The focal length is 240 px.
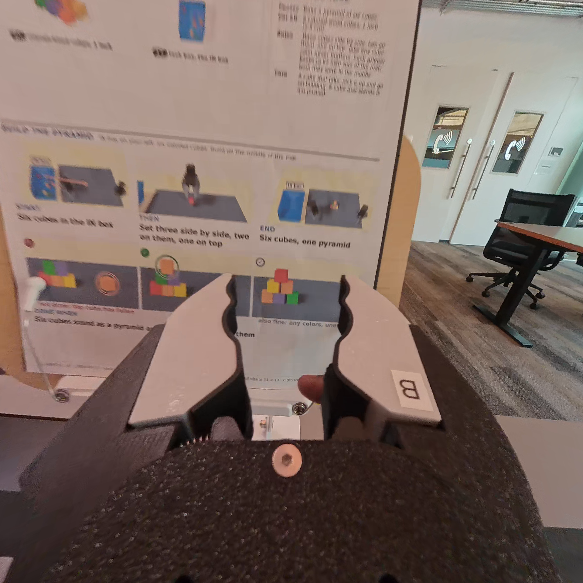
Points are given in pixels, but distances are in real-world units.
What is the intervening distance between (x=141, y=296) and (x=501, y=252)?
10.331ft

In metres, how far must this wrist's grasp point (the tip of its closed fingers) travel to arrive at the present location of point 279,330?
0.071

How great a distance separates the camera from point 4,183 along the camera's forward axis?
173mm

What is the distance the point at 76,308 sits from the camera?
19.4cm

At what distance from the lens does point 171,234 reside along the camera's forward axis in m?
0.182

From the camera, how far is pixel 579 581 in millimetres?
239

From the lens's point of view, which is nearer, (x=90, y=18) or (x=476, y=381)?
(x=90, y=18)

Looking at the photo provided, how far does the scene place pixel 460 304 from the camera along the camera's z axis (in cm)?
231.8

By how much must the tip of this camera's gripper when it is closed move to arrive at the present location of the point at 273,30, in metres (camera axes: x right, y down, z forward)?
(-0.010, -0.160, 0.014)

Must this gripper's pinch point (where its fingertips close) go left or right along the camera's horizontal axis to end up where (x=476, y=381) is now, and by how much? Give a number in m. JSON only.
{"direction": "right", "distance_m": 1.094}

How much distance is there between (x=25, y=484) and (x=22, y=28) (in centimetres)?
41.6

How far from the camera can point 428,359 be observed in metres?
0.078

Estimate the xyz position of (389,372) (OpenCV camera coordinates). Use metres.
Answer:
(0.029, 0.024, 0.073)

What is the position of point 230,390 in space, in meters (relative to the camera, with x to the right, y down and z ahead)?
(-0.017, 0.028, 0.070)

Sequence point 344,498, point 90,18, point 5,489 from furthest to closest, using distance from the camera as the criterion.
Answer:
point 5,489, point 90,18, point 344,498

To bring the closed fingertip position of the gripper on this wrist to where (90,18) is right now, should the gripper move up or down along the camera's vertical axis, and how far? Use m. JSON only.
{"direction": "up", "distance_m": 0.163}

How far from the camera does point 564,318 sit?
220.7 centimetres

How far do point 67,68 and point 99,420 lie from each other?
223 mm

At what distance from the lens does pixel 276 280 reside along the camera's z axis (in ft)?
0.633

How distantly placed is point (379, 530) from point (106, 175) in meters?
0.231

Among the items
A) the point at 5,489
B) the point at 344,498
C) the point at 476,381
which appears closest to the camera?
the point at 344,498

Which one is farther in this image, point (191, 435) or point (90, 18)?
point (90, 18)

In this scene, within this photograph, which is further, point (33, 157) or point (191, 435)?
point (33, 157)

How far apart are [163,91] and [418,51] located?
4.711m

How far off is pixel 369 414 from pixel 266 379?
0.156m

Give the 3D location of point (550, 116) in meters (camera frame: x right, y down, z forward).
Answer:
(3.756, -2.540, 3.549)

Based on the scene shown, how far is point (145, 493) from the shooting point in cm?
4.5
